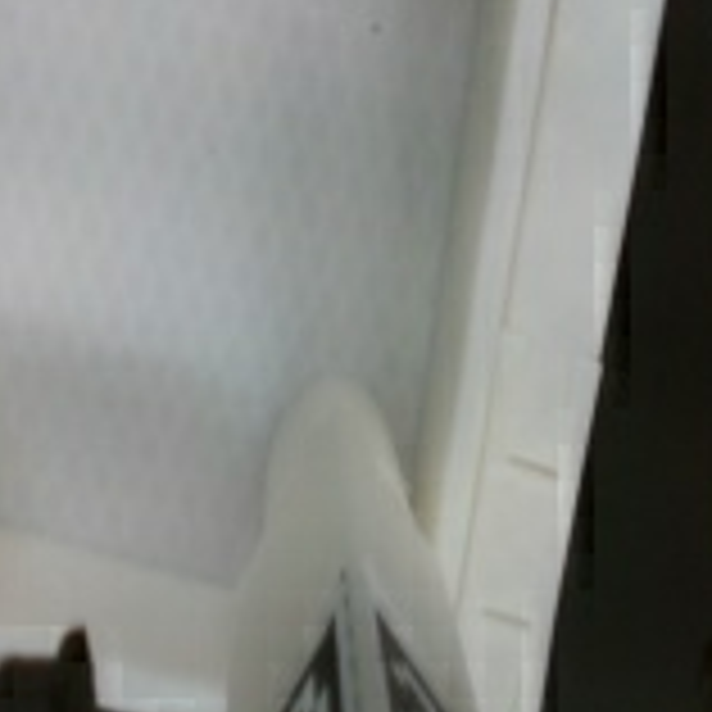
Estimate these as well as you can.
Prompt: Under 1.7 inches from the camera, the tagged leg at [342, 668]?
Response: nope

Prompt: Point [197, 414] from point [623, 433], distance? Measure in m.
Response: 0.105 metres

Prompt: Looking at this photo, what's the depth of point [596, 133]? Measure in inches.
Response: 5.5 inches

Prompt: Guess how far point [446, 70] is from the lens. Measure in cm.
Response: 15.9 centimetres

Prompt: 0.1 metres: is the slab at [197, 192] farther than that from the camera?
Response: yep

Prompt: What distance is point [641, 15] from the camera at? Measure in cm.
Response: 13.6 centimetres

